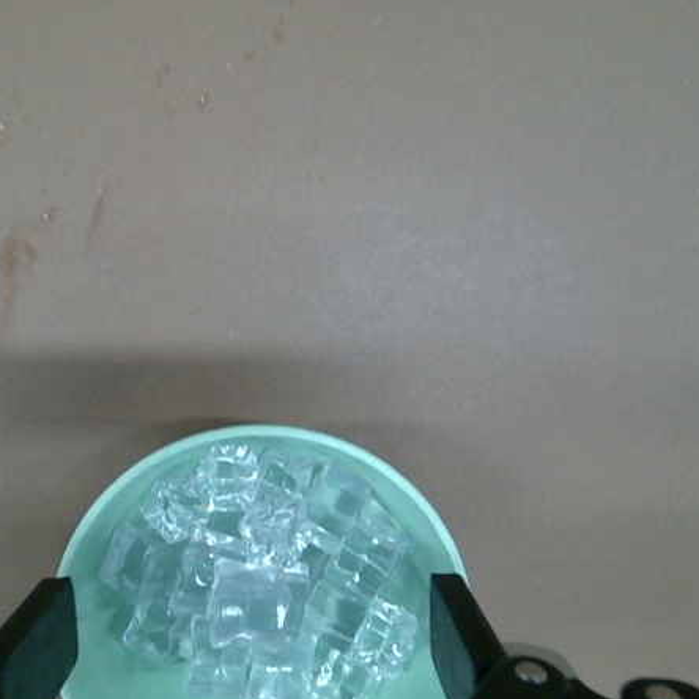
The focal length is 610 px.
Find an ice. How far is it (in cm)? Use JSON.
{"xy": [214, 671], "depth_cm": 22.6}
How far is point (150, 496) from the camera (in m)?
0.206
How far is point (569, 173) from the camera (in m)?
0.237
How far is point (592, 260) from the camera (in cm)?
23.9
